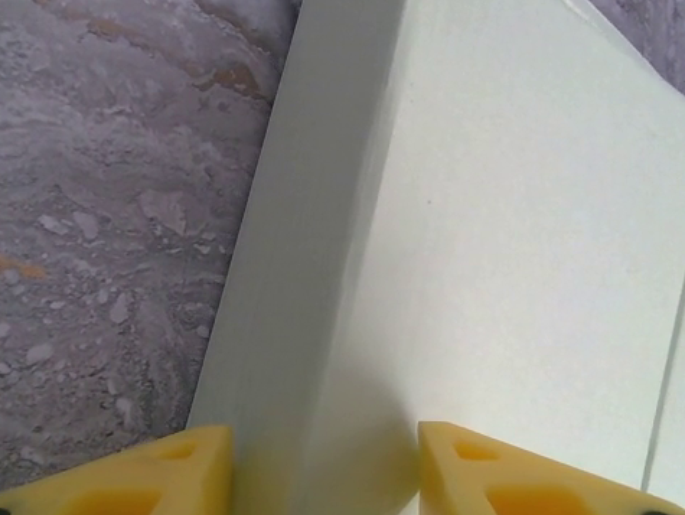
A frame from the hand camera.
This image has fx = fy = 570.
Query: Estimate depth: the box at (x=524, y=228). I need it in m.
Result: 0.110 meters
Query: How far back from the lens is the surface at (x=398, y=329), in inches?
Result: 3.6 inches
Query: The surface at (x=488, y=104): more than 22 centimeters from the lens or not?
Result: No
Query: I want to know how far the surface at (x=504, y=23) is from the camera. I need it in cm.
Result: 10.6 centimeters
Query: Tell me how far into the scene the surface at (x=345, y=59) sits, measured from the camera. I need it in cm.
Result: 10.5 centimeters
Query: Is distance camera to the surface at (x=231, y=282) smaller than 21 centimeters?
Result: Yes
